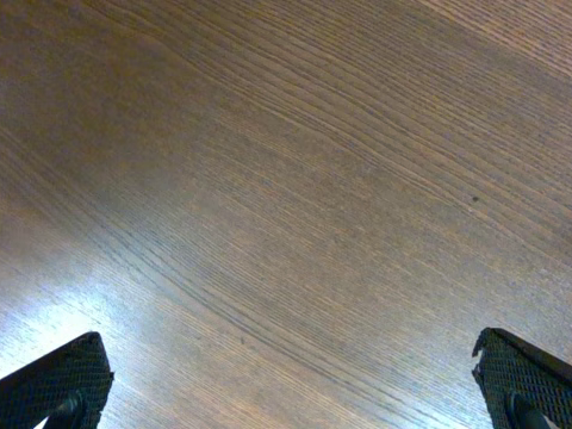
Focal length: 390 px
The estimated depth of the surface at (390, 285) from the camera is 28.2 cm.
The estimated depth of the surface at (374, 293) from the camera is 28.5 cm.
The estimated depth of the surface at (435, 302) from the camera is 27.6 cm.
